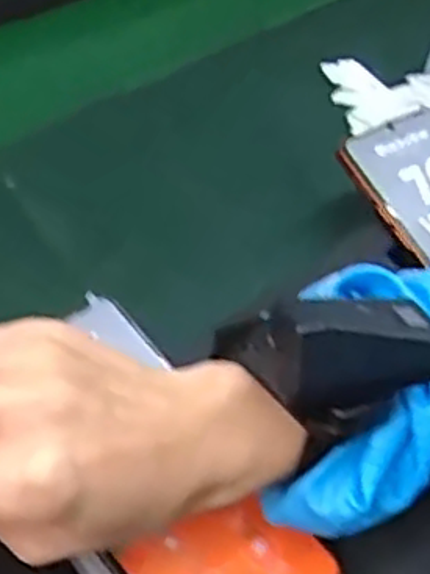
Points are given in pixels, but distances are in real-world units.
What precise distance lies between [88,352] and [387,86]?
352mm

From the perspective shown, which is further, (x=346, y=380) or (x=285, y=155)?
(x=285, y=155)

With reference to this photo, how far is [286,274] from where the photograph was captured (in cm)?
47.9

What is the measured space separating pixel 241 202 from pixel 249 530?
19.9 centimetres

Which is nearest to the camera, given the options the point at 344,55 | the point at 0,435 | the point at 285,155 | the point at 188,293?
the point at 0,435

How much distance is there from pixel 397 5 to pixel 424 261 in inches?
11.13

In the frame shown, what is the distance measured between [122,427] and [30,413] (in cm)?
3.4

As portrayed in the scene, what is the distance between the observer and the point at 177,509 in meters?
0.319

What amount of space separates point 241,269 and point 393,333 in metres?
0.178

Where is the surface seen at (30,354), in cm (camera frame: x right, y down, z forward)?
(-6.3, 2.3, 30.1)

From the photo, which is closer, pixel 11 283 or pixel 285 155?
pixel 11 283

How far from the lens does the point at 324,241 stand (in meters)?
0.494

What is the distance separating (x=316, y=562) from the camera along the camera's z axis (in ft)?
1.240

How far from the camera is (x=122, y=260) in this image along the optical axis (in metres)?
0.479

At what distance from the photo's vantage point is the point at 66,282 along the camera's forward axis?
0.476 meters

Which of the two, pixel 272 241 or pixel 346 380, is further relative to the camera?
pixel 272 241

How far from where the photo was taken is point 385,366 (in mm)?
310

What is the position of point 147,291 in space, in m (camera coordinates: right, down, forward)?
(-0.036, 0.002, 0.476)

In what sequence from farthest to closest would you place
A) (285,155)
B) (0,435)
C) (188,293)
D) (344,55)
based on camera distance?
(344,55) → (285,155) → (188,293) → (0,435)

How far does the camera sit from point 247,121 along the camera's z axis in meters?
0.548

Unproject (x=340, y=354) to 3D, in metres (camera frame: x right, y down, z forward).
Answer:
(0.042, 0.022, 0.301)

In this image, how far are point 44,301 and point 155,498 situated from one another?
193 mm

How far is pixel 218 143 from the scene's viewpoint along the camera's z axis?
20.89 inches
